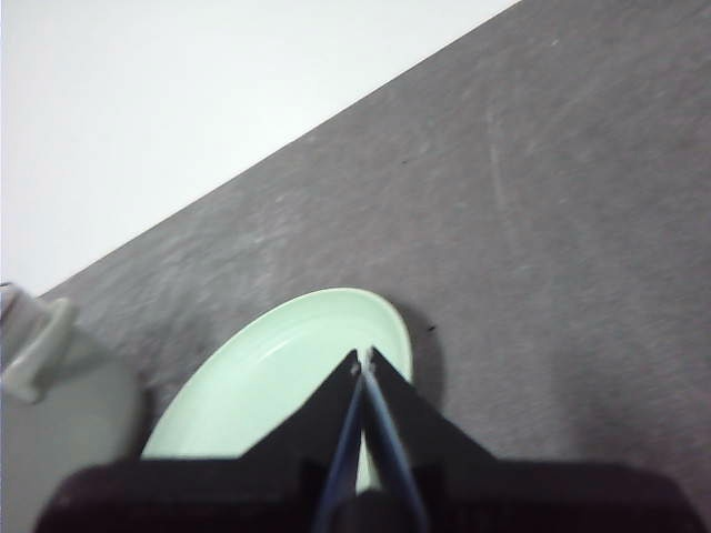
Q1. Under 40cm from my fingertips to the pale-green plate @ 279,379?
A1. Yes

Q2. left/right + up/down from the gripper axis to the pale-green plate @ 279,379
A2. 5.9cm left, then 12.9cm down

